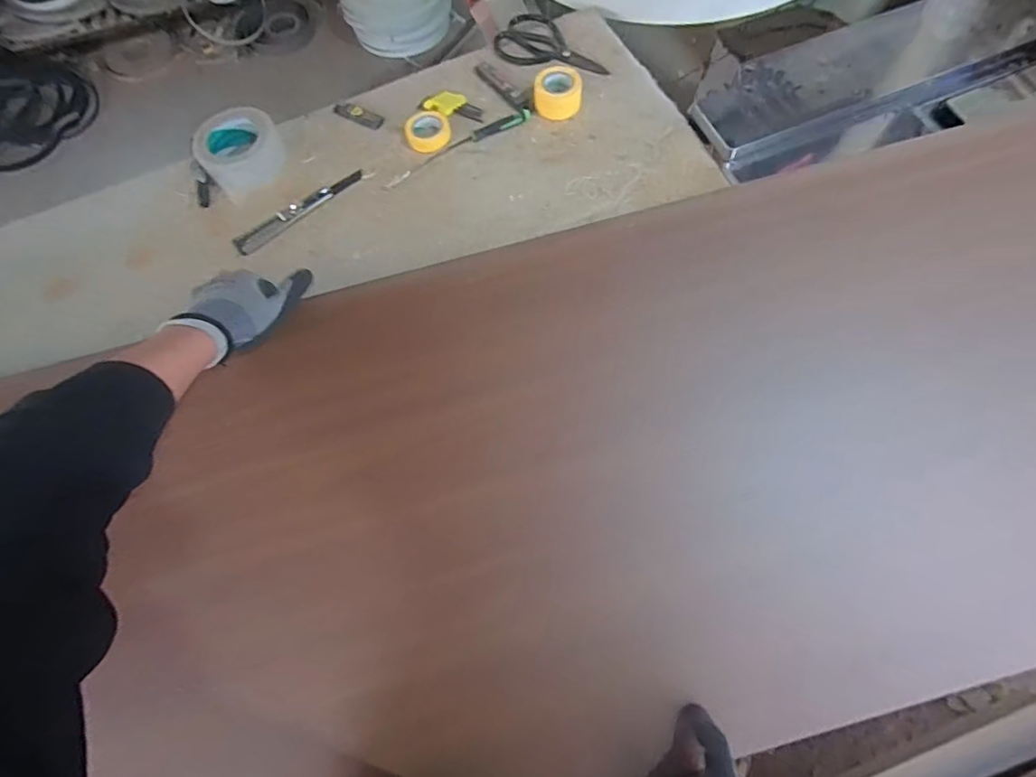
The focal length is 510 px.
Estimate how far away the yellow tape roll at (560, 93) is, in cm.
72.7
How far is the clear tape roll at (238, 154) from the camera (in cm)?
73.9
